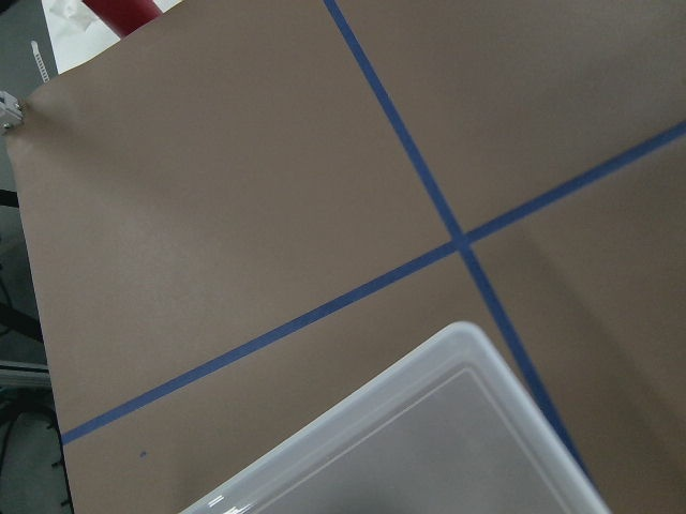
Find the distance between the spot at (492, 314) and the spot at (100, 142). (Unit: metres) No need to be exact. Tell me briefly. The distance separating the spot at (492, 314) and the spot at (100, 142) is roughly 0.44 m.
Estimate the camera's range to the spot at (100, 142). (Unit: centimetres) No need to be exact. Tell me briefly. Looking through the camera, the spot at (100, 142) is about 54 cm away.
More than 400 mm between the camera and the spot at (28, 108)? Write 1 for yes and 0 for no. 1
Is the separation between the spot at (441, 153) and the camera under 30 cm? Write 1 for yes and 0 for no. 0
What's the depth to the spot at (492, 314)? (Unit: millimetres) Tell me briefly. From the lens, the spot at (492, 314) is about 378 mm away.
